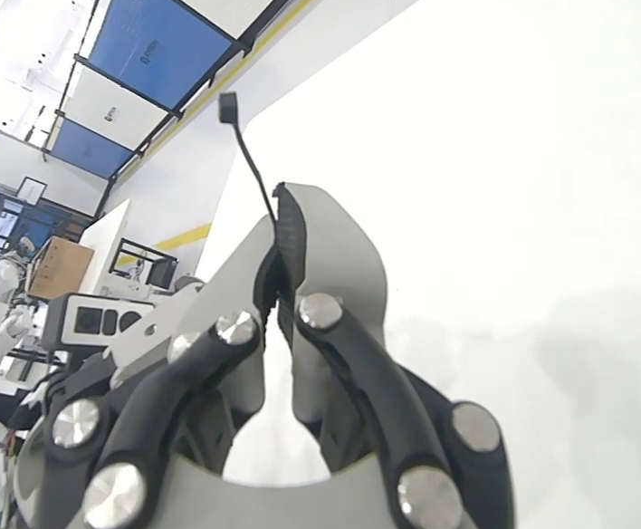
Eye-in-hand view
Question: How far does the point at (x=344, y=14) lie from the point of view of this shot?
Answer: 188.9 cm or so.

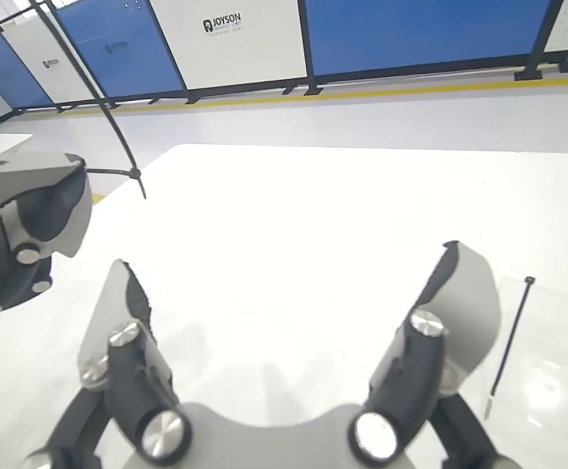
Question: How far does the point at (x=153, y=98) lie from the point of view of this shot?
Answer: 285.2 cm or so.

